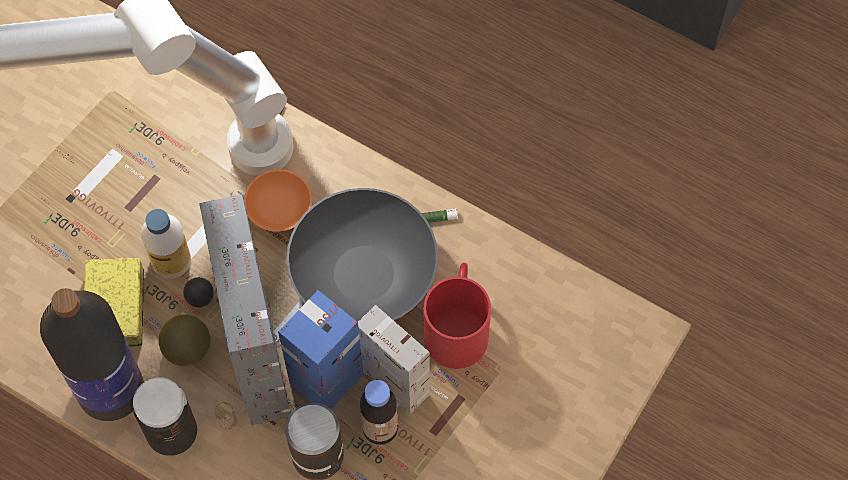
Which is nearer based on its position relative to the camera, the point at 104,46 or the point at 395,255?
the point at 104,46

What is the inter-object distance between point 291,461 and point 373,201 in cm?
36.2

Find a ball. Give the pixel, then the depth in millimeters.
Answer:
[198, 292], 2283 millimeters

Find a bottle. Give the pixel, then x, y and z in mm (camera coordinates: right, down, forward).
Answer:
(165, 244), at (-331, 6, 2242)

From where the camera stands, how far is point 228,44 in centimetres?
345.4

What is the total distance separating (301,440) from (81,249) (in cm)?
45.2

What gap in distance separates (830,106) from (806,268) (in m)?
0.348

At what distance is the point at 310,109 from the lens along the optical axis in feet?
11.142

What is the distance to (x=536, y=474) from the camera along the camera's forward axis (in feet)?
7.294

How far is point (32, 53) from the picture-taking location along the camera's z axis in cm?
200.4

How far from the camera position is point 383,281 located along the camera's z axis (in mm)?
2325

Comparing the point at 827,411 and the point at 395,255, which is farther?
the point at 827,411

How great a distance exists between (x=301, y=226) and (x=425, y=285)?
0.594 feet

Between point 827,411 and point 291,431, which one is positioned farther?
point 827,411

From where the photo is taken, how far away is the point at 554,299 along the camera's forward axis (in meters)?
2.318

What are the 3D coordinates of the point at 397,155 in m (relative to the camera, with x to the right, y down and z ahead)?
(-0.051, -0.162, 3.356)

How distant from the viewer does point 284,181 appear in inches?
93.56

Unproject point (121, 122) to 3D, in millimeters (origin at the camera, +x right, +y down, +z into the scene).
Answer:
(-419, -163, 2425)

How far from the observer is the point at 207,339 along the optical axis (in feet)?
7.380
